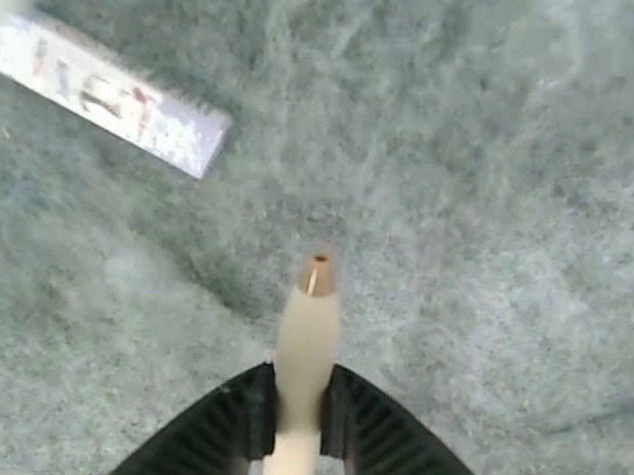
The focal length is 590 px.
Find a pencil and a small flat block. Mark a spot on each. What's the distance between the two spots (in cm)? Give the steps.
Pencil: pixel (306, 320), depth ≈ 11.7 cm
Small flat block: pixel (106, 93), depth ≈ 15.6 cm
Offset across the image ≈ 7.9 cm
Depth offset = 15.6 - 11.7 = 3.9 cm
Distance = sqrt(offset across the image^2 + depth offset^2) = sqrt(7.9^2 + 3.9^2) = 8.8 cm
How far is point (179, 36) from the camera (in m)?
0.161
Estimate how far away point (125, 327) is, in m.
0.208
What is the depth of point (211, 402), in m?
0.117
